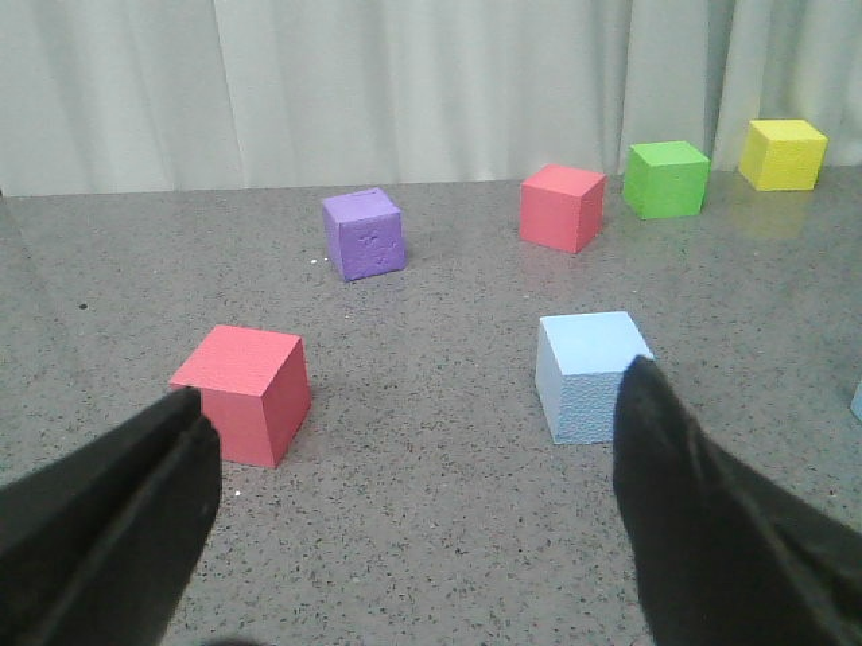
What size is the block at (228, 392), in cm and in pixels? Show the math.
True span ≈ 9.5 cm
Opposite edges: (169, 383), (309, 405)
Span in the image = √((309 - 169)² + (405 - 383)²) = 142 px
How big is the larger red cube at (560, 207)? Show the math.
True span ≈ 7.9 cm
Opposite edges: (556, 247), (565, 167)
Span in the image = √((565 - 556)² + (247 - 167)²) = 81 px
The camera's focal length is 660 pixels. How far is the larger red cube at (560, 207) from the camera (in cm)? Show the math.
Depth = focal length × true span / span in the image = 660 × 7.9 / 81 = 64.4 cm
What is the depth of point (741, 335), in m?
0.513
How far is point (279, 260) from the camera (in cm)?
63.8
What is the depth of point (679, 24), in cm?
68.9
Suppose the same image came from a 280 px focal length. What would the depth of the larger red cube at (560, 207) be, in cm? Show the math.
Depth = focal length × true span / span in the image = 280 × 7.9 / 81 = 27.3 cm
